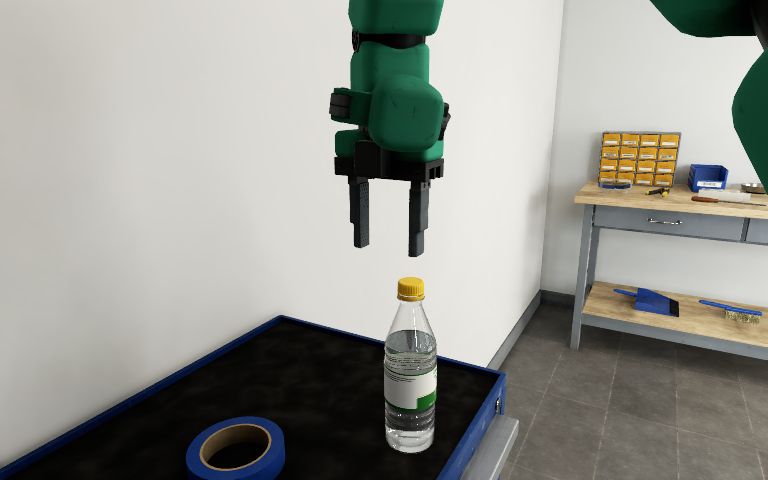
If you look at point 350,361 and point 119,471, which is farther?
point 350,361

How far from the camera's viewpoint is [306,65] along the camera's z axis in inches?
37.45

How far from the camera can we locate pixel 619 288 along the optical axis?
303.0cm

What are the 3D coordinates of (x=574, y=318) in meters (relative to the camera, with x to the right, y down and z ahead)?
(1.080, 0.445, 2.749)

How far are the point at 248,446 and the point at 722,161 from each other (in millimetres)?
3037

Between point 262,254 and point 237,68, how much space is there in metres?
0.329

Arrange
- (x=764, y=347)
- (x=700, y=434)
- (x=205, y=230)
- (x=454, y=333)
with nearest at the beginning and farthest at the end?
(x=205, y=230), (x=454, y=333), (x=700, y=434), (x=764, y=347)

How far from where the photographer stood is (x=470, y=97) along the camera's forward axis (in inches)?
69.14

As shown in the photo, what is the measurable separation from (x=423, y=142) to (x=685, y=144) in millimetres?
2946

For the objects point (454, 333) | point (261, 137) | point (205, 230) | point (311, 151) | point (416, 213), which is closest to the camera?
point (416, 213)

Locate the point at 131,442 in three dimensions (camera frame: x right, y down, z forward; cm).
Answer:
(-32.4, 26.0, 62.3)

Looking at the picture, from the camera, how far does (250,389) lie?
73.6cm

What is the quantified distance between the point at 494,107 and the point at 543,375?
1.409 metres

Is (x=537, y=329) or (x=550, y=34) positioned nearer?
(x=550, y=34)

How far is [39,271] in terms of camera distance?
0.579 metres

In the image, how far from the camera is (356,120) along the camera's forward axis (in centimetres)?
43.0

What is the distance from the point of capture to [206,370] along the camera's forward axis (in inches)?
31.08

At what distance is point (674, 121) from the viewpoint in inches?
109.72

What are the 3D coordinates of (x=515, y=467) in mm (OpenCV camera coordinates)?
(514, 889, 1896)

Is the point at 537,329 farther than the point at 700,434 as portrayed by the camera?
Yes

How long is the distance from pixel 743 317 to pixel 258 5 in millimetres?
2849

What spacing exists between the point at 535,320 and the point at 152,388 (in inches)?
110.09

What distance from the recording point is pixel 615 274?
10.324ft
